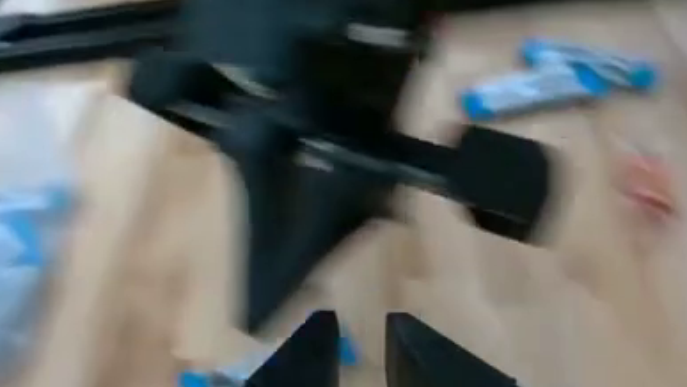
What's the depth of point [650, 123] in this frame? Report lengths in cm. 40.0 centimeters
How far would I have to move to get from point [634, 267] to point [503, 114] in a straight line? Report lengths in cm. 14.7 centimeters
Please give distance of point [155, 171] from point [592, 318]. Report lengths in cm. 31.0 centimeters
Is point [583, 155] in excess of 70 centimeters from the lens? nope
